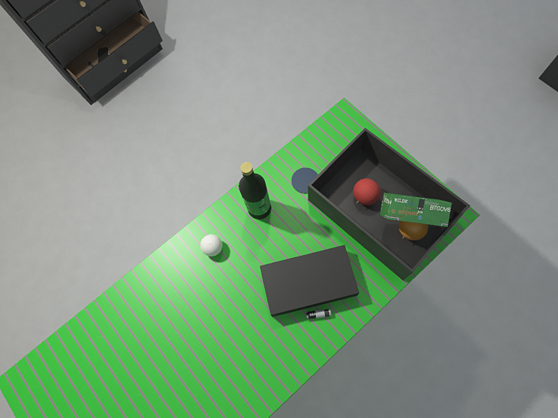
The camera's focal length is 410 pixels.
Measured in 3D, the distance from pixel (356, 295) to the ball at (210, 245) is 0.451 m.
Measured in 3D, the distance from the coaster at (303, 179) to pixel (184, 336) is 0.606 m.
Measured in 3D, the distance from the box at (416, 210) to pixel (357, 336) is 1.123 m.
